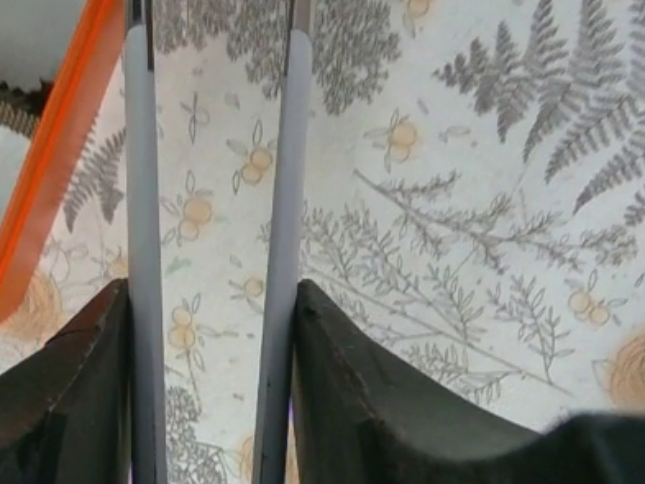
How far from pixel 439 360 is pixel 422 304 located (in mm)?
27

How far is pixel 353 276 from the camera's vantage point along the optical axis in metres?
0.321

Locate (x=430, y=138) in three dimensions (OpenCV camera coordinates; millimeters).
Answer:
(44, -44, 306)

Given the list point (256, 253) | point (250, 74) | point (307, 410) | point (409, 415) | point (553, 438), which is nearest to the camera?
point (553, 438)

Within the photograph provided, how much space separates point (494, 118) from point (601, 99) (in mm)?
42

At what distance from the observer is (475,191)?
31.2 cm

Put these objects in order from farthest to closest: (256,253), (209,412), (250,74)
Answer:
1. (209,412)
2. (256,253)
3. (250,74)

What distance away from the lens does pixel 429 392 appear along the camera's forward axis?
8.9cm

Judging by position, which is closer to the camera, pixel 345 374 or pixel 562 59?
pixel 345 374

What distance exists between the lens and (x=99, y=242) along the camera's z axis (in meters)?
0.316

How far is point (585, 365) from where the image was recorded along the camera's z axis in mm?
333

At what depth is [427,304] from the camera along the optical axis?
1.067 ft

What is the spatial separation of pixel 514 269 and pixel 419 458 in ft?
0.911

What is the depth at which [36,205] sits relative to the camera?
26.4 centimetres

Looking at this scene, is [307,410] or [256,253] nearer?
[307,410]

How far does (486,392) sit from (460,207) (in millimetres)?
87

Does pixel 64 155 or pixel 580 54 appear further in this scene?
pixel 580 54

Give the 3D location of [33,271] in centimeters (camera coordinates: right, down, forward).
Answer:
(-13.5, 1.4, 31.9)

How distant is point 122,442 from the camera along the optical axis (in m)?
0.113

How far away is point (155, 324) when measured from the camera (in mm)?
131

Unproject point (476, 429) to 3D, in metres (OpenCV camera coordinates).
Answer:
(0.015, 0.018, 0.074)

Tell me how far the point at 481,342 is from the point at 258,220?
0.369ft

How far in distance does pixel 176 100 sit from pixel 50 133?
0.066 m
